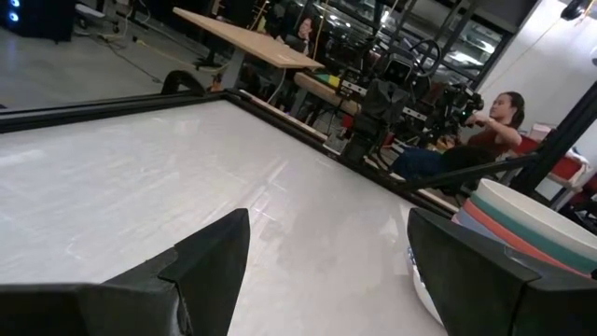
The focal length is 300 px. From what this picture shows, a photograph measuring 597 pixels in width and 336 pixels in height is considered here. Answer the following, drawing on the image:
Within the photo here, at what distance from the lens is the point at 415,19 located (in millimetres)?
4316

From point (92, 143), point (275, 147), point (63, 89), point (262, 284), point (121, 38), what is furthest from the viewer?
point (121, 38)

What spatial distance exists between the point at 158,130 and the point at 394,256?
41.6 centimetres

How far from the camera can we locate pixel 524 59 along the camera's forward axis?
376.1 centimetres

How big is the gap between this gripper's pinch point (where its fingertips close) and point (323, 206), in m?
0.397

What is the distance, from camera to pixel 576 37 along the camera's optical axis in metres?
3.571

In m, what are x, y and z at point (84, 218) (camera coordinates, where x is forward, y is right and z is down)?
(0.260, -0.189, 0.041)

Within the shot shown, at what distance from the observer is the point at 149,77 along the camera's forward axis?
3199 millimetres

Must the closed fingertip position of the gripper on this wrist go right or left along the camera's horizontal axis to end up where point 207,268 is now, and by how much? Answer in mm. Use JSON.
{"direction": "left", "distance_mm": 32}

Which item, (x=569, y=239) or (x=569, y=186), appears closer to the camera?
(x=569, y=239)

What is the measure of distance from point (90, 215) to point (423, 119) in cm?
55.2

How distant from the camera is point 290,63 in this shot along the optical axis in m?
2.276

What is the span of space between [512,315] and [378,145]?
0.697m

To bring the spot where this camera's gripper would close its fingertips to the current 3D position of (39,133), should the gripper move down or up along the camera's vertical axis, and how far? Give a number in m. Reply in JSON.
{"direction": "up", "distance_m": 0.061}

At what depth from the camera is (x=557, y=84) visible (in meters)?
3.606

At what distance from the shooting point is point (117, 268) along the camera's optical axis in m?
0.234

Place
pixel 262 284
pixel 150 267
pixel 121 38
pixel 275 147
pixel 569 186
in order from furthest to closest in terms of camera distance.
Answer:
pixel 121 38, pixel 569 186, pixel 275 147, pixel 262 284, pixel 150 267

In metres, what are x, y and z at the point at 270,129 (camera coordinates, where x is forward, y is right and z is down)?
(0.755, -0.075, -0.105)

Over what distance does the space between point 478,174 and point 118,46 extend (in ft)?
13.650

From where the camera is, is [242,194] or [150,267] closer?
[150,267]

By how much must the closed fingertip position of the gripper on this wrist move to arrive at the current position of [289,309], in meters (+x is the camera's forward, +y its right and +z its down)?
(0.164, -0.021, 0.106)

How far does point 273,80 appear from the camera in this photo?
8.483ft

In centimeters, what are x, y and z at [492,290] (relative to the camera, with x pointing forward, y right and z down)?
(6.6, 4.2, 2.6)

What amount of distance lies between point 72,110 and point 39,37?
3.512m

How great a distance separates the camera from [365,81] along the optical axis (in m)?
0.592

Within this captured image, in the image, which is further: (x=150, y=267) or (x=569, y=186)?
(x=569, y=186)

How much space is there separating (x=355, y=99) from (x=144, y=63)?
12.069 ft
